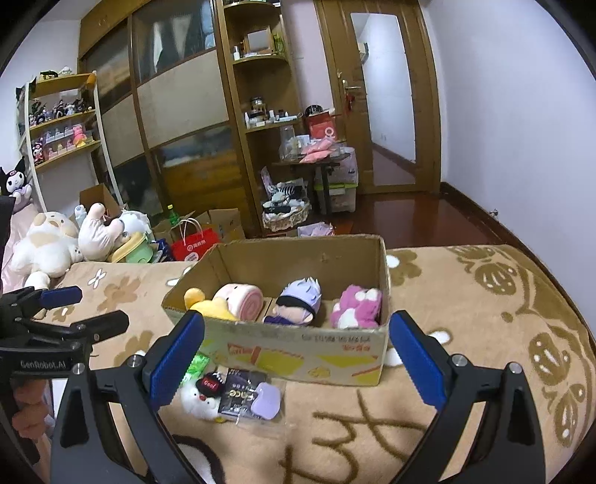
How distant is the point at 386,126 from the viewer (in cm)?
159.4

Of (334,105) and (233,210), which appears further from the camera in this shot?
(334,105)

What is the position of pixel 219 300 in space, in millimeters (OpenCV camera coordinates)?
(-87, 60, 247)

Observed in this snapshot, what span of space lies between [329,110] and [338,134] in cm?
22.7

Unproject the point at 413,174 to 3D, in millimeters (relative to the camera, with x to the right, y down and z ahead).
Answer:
(1028, -648, 1776)

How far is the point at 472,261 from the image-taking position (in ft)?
1.090

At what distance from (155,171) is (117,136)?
0.497 meters

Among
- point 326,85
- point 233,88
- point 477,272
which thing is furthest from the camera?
point 326,85

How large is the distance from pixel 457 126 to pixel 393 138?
1.880 ft

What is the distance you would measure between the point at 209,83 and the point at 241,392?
1.416m

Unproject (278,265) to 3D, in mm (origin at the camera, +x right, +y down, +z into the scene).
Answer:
(-26, 26, 329)

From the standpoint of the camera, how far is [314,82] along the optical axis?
4.697ft

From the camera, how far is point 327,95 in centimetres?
147.9

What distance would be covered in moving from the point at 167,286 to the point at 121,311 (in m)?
0.347

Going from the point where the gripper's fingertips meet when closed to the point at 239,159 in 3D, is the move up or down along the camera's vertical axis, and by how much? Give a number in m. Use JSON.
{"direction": "up", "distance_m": 0.545}

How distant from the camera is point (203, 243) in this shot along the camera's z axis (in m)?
1.005

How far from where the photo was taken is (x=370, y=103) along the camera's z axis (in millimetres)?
1517

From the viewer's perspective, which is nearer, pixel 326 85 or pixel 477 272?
pixel 477 272

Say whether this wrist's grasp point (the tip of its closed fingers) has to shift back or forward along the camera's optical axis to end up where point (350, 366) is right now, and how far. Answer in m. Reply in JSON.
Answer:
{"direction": "forward", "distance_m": 0.064}

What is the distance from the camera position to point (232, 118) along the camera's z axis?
43.60 inches

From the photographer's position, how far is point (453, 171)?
60.23 inches

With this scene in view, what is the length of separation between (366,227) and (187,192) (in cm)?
124.1

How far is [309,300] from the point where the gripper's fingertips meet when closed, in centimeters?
15.6

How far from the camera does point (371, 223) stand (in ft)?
4.834

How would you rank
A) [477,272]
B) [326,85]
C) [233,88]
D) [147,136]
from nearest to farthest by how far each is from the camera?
[477,272], [233,88], [147,136], [326,85]

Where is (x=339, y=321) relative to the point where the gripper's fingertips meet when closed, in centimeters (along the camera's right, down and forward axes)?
(5.0, 5.1, 13.3)

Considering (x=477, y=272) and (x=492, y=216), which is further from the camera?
(x=492, y=216)
